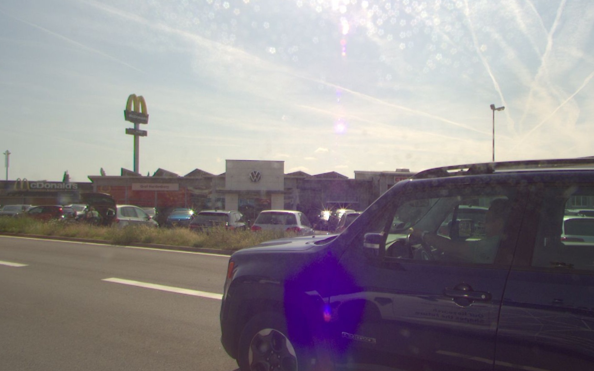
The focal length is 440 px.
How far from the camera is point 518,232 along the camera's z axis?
227 cm

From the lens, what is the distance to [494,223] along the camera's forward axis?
2609mm

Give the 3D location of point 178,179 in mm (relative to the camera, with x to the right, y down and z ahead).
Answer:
(-9668, -440, 37197)

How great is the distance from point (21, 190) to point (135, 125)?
14.4 meters

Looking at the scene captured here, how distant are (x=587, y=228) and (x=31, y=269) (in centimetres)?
1014

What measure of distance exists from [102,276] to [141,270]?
0.74m

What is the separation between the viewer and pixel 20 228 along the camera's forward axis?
18.0 meters

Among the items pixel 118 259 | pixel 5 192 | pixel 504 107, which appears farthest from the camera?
pixel 5 192

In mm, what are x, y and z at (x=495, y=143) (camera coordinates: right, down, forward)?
(17029, -3425, 36830)

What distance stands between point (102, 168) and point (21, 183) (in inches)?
791

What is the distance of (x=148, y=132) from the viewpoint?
54.3 m

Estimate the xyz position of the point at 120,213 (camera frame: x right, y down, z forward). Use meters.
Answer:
(-7.20, 1.11, 18.80)

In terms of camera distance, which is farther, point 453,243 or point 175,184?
point 175,184

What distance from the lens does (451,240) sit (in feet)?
9.07

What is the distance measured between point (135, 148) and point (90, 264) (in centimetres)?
4558

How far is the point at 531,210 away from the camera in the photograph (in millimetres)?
2261

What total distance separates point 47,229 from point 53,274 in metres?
9.76

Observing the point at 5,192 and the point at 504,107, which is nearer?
the point at 504,107

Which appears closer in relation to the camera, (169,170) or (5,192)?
(169,170)

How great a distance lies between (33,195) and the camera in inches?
2058

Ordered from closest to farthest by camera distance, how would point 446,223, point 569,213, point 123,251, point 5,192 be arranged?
point 569,213, point 446,223, point 123,251, point 5,192

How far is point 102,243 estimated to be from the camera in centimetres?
1435

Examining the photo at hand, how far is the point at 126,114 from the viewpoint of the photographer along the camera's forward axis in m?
52.2
